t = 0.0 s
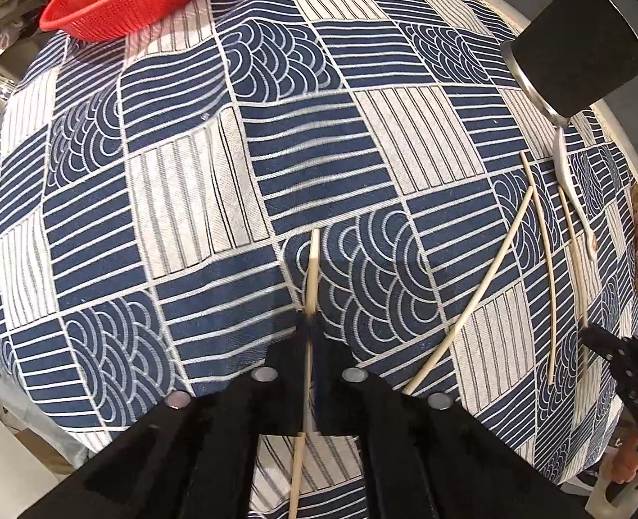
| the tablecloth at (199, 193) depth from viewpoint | 10.7 cm |
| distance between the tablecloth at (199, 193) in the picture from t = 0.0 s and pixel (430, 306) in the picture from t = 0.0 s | 11.3 cm |
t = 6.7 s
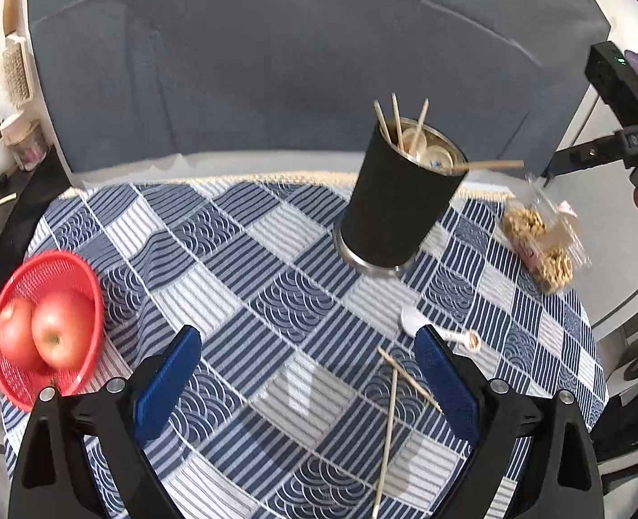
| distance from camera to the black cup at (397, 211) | 26.8 cm |
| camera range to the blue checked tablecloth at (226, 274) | 30.7 cm |
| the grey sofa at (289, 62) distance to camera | 32.0 cm |
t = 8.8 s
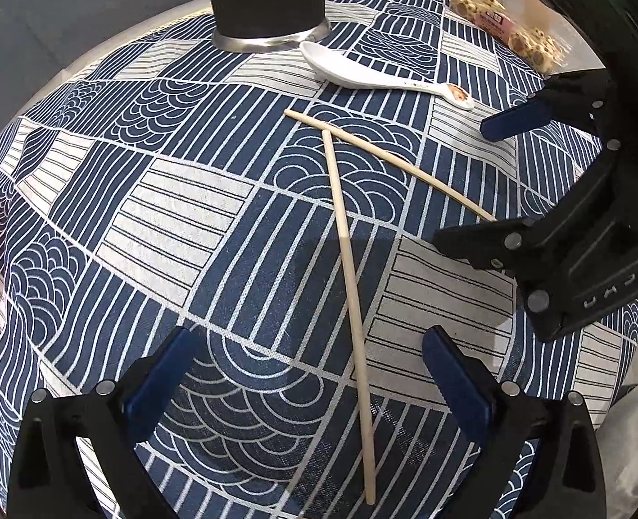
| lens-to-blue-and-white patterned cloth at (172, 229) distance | 12.4 cm |
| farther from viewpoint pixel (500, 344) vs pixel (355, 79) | pixel (355, 79) |
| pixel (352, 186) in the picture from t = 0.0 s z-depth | 11.8 cm |
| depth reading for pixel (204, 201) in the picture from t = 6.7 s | 36.4 cm |
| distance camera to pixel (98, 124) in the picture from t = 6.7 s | 30.3 cm |
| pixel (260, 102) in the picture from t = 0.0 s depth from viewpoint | 11.5 cm |
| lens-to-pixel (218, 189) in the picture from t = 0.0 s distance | 10.9 cm |
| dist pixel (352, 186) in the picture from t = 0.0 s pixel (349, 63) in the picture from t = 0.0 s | 7.6 cm |
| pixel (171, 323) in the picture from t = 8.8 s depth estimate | 10.9 cm |
